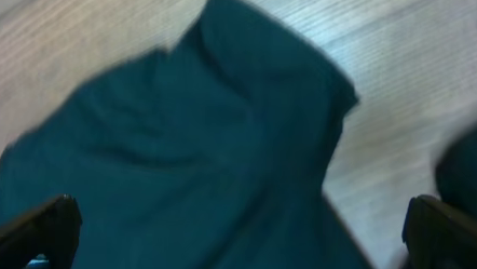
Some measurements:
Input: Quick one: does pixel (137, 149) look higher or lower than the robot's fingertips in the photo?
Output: higher
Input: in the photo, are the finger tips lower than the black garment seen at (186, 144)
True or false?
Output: true
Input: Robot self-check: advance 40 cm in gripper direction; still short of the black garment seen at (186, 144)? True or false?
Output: false
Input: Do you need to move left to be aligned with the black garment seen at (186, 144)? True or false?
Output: true
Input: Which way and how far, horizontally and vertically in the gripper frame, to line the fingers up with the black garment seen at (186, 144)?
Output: 4.9 cm to the left / 10.0 cm down
